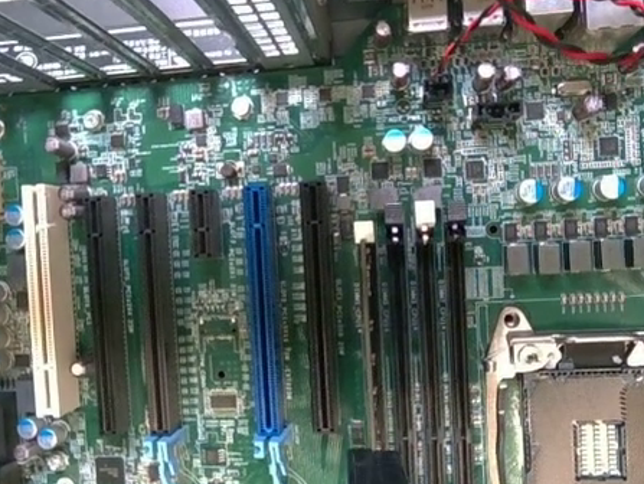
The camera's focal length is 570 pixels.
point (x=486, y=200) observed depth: 20.2 centimetres
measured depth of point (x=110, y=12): 15.8 centimetres
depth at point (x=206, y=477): 21.6 centimetres
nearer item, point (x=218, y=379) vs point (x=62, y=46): point (x=62, y=46)
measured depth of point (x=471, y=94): 20.2 centimetres
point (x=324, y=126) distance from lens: 20.9 centimetres
